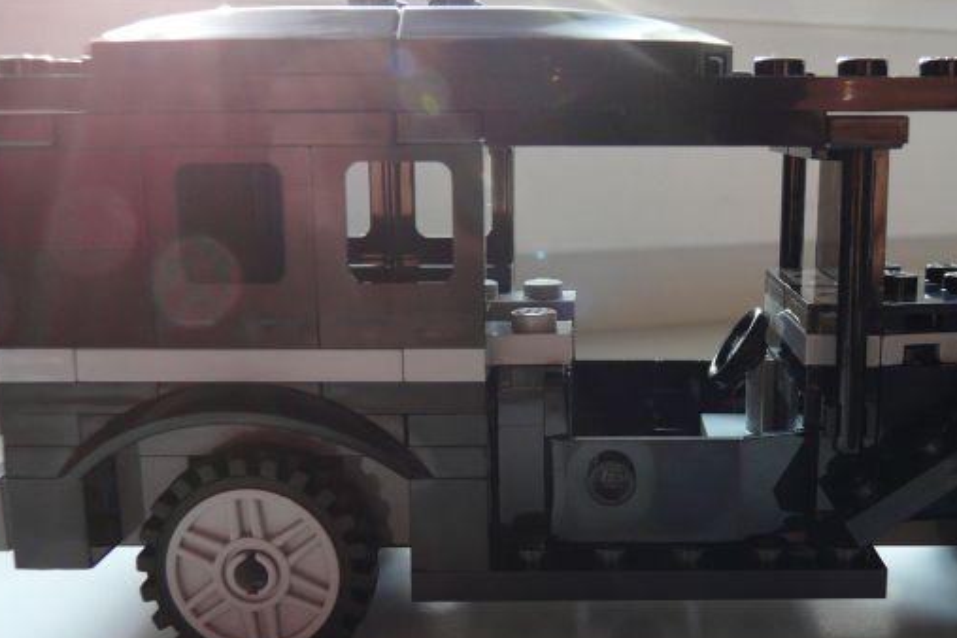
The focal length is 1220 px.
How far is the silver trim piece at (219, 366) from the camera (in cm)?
12.3
